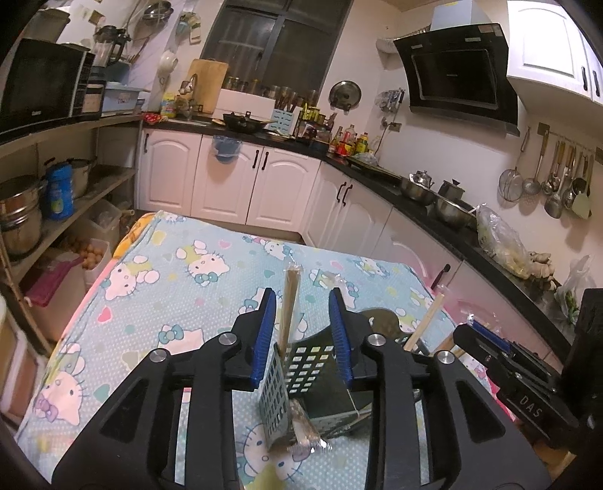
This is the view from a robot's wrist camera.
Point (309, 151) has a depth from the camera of 1.50 m.
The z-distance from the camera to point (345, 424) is 0.16 m.
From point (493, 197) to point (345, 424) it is 1.24 m.
